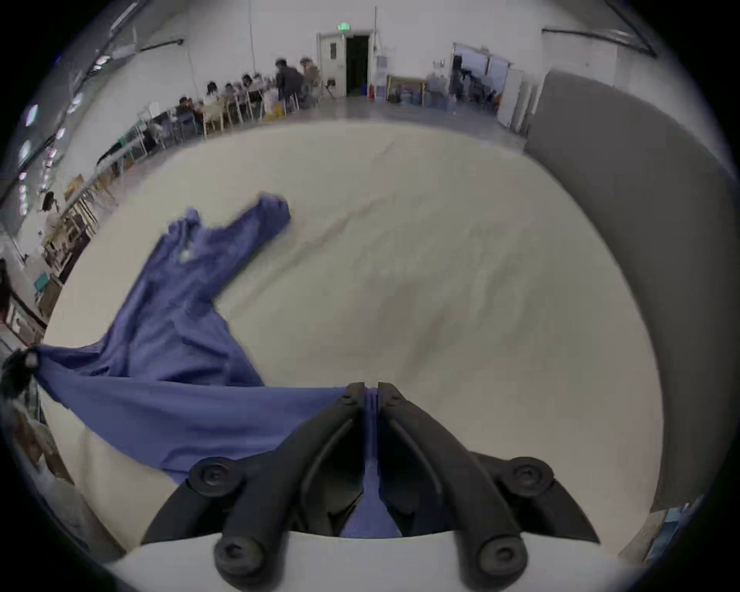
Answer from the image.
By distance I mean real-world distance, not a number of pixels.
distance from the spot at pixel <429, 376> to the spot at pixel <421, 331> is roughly 0.052 m
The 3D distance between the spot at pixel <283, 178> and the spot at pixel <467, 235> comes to 0.406 m.
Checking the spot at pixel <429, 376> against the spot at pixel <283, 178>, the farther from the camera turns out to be the spot at pixel <283, 178>.
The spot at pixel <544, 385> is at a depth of 0.201 m.
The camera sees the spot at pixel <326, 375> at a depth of 0.211 m.
